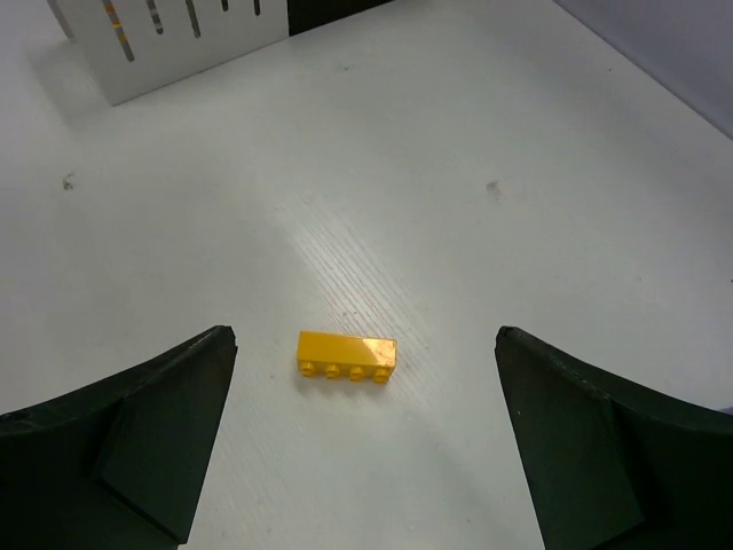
Relative to the camera, the counter at (481, 138) sits at a depth of 42.3 cm.
Relative to the camera, the surface at (316, 402) sits at a depth of 30.3 cm.
Relative to the camera, the surface at (487, 291) sits at a depth of 35.1 cm.
Relative to the camera, the surface at (598, 20) sits at a depth of 53.1 cm.
